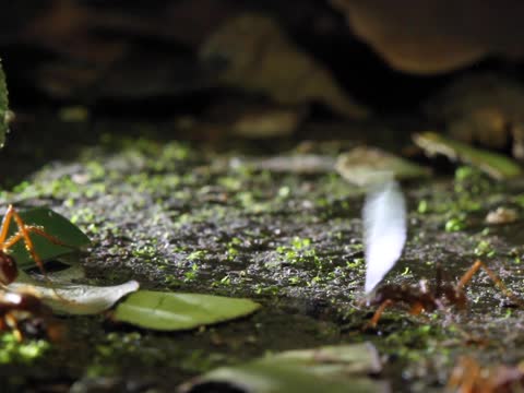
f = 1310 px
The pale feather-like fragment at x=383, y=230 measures 0.5 cm across.
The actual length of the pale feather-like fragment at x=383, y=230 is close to 1.2 cm.
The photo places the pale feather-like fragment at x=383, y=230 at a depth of 14.4 cm.
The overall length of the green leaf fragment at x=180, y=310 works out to 1.2 cm.
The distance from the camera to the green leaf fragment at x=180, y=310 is 11.0 cm.
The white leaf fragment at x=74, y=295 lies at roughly 11.3 cm from the camera.
